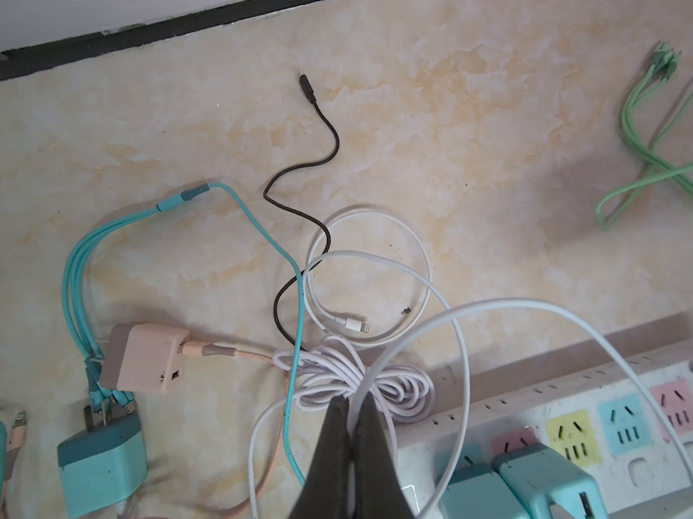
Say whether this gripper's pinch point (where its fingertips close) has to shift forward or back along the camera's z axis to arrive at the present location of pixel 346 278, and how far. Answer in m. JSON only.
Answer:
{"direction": "forward", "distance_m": 0.151}

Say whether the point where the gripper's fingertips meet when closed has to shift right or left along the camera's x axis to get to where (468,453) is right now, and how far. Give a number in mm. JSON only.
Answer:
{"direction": "right", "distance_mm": 86}

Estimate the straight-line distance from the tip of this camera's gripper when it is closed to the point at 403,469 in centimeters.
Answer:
14.5

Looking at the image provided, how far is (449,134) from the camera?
0.878 feet

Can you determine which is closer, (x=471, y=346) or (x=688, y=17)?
(x=471, y=346)

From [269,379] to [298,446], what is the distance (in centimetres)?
5.2

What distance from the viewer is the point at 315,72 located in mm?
268

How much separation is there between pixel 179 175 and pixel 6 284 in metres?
0.15

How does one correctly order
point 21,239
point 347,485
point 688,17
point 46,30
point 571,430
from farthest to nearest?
point 688,17, point 46,30, point 21,239, point 571,430, point 347,485

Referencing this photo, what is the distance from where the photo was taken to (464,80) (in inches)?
10.83

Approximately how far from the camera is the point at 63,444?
20.0 cm

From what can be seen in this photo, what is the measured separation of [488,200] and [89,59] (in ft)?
1.26

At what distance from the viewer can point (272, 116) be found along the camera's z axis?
261 mm

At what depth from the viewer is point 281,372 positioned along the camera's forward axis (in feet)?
0.77

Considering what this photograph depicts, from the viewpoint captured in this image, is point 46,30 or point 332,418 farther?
point 46,30

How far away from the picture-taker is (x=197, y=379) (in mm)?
233

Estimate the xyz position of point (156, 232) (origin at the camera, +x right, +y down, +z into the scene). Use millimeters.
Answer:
(-160, -22, 244)

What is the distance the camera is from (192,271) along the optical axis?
242mm

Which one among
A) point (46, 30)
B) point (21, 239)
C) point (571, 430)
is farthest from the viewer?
point (46, 30)

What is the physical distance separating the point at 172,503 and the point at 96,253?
0.19 metres

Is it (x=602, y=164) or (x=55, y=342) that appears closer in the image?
(x=55, y=342)

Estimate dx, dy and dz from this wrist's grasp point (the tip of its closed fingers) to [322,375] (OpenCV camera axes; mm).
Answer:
(-17, 31, 118)

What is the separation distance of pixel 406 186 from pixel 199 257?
187 millimetres

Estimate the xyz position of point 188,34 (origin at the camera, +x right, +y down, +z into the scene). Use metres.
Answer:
(-0.150, -0.199, 0.267)

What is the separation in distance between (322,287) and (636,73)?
0.38 metres

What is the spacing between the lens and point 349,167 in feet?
0.85

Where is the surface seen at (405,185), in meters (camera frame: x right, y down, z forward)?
(0.053, -0.063, 0.260)
